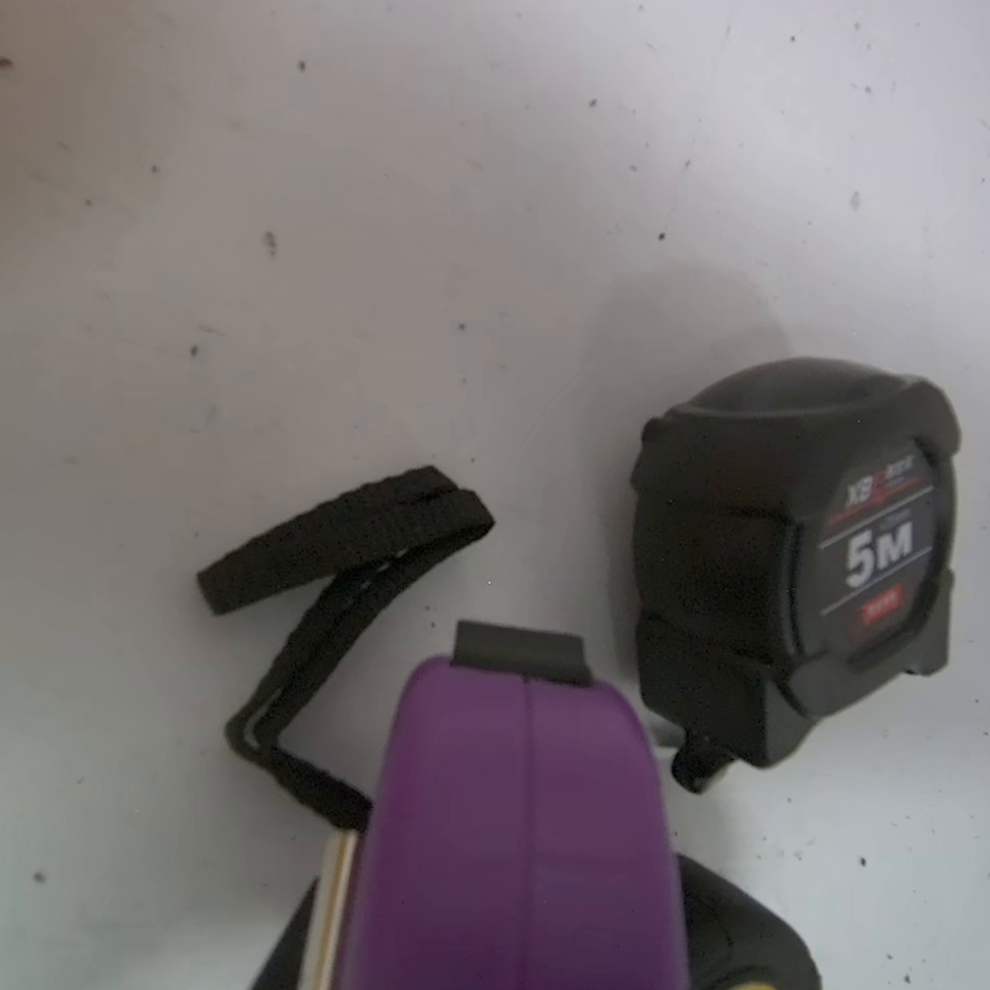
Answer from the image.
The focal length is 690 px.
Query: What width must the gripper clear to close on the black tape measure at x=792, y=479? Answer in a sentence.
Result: The width across the black tape measure at x=792, y=479 works out to 6.4 cm.
